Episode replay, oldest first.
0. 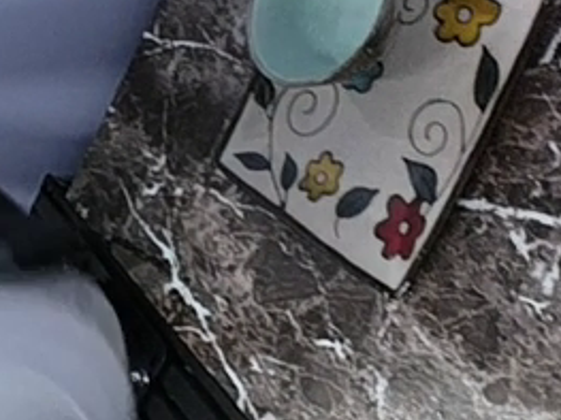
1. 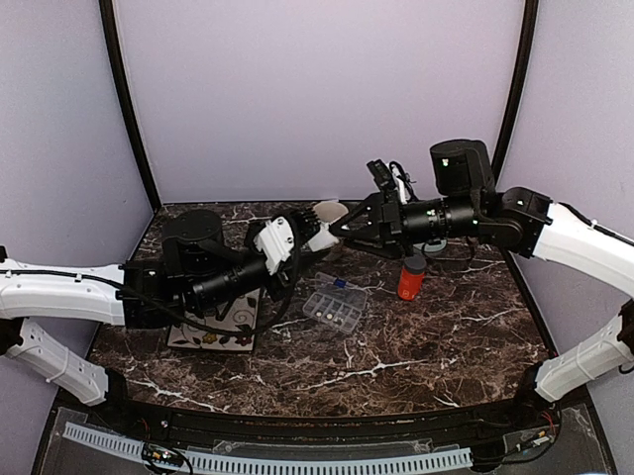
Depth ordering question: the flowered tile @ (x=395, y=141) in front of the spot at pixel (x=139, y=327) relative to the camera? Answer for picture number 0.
Yes
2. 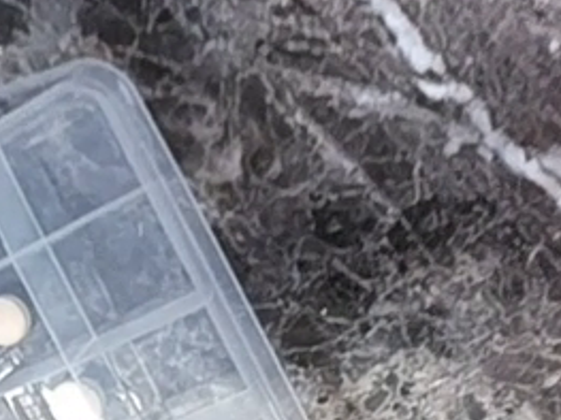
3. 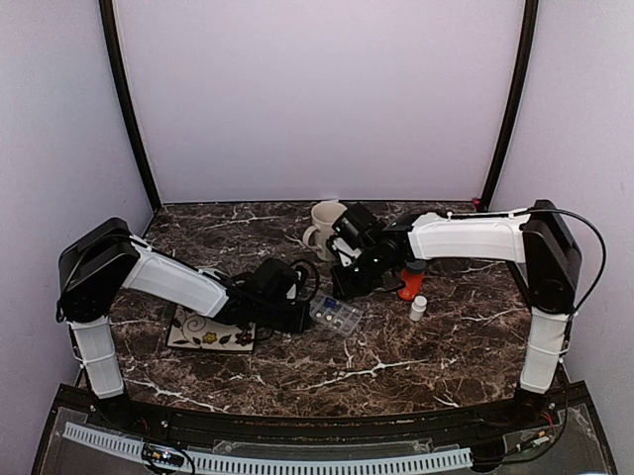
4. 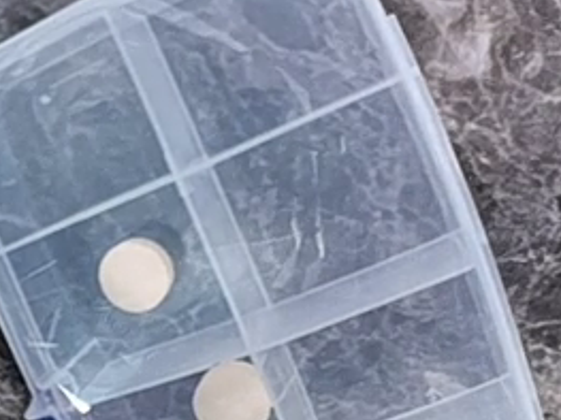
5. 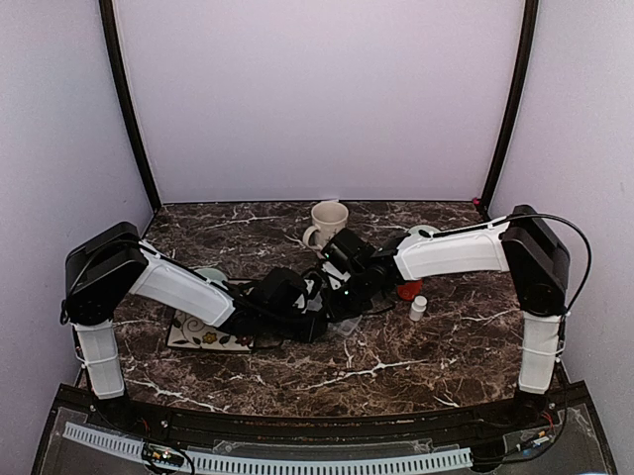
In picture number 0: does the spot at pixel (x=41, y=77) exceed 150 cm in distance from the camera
No
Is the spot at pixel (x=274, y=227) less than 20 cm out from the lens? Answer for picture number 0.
No
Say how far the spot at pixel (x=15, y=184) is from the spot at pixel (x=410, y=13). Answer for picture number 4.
The distance is about 6.7 cm.
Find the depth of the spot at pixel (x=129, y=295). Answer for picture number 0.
About 62.6 cm.
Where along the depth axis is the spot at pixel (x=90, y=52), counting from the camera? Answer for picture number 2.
Somewhere near 15.3 cm.
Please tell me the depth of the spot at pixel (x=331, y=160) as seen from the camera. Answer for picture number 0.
49.9 cm, roughly.
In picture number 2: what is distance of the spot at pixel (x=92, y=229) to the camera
I'd estimate 15.6 cm.
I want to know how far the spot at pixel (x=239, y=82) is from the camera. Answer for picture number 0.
59.6 cm or so.
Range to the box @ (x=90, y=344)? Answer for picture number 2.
Approximately 15.8 cm.
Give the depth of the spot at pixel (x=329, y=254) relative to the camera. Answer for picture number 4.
11.1 cm.
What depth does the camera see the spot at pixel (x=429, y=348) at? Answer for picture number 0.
About 42.6 cm.
